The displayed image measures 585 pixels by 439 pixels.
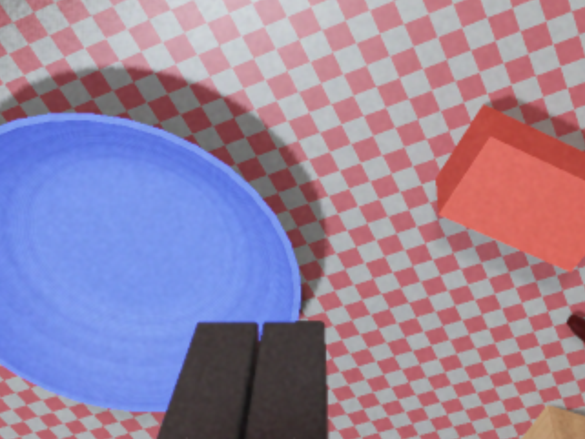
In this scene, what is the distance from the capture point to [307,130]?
1.077ft

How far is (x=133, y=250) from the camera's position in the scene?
0.371 metres

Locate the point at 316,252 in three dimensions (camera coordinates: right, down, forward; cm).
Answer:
(1.2, 1.6, 36.5)

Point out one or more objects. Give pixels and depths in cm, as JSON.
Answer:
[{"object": "bowl", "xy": [99, 254], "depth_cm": 37.5}, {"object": "block", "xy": [529, 190], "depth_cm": 29.9}]

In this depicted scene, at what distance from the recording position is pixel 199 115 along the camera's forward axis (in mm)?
331

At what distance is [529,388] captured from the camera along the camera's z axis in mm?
401

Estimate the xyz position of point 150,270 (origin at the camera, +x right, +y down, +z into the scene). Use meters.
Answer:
(-0.068, 0.024, 0.377)

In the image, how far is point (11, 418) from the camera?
0.456 m

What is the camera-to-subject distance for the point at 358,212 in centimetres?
34.9

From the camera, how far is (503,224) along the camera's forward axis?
310mm

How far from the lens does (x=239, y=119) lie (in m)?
0.329
